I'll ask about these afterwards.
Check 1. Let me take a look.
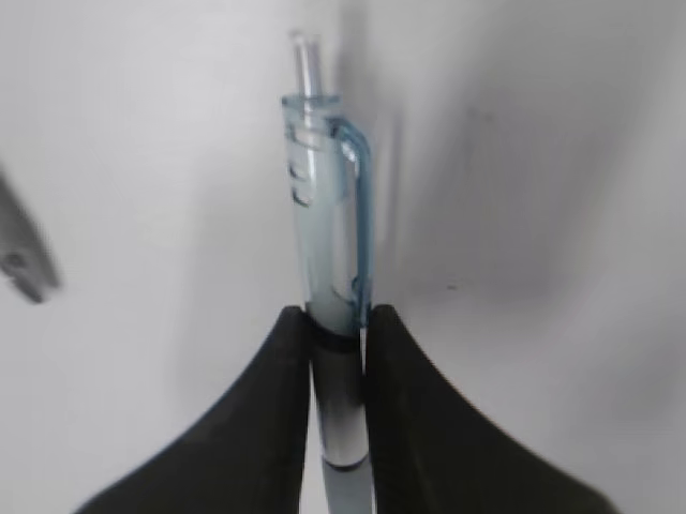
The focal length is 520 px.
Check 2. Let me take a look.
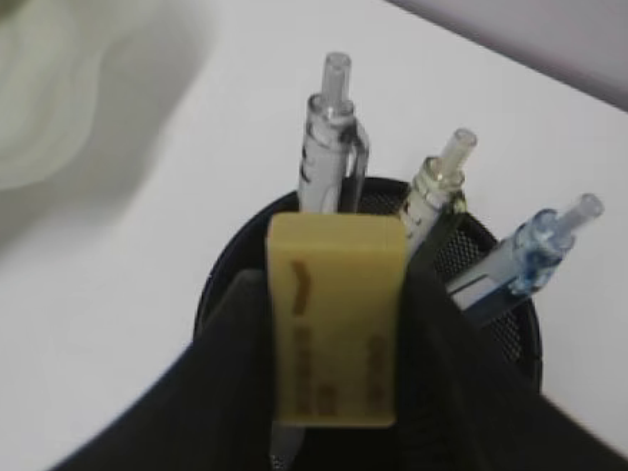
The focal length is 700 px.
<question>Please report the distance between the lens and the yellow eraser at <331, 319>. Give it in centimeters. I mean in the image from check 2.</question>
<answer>10.8 cm</answer>
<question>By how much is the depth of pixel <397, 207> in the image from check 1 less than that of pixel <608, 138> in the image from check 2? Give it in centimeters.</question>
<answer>16.1 cm</answer>
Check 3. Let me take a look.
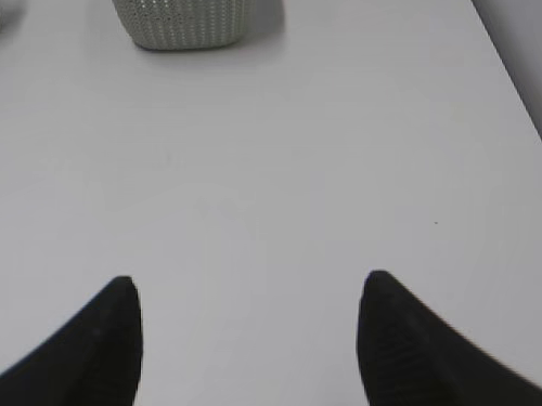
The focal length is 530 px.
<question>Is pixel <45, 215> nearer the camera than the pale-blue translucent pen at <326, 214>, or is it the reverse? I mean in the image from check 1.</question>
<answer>the pale-blue translucent pen at <326, 214></answer>
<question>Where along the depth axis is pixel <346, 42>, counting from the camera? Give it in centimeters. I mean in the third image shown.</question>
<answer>53.9 cm</answer>
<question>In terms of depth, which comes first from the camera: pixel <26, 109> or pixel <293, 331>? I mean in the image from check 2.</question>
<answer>pixel <293, 331></answer>
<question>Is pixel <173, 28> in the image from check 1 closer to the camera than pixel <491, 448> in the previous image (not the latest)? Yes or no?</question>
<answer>no</answer>
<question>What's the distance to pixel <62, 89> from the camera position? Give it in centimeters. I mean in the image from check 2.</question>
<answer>26.0 cm</answer>
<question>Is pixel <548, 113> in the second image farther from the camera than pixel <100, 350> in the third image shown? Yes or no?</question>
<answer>yes</answer>
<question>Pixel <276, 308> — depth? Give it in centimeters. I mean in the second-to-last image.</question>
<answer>10.8 cm</answer>
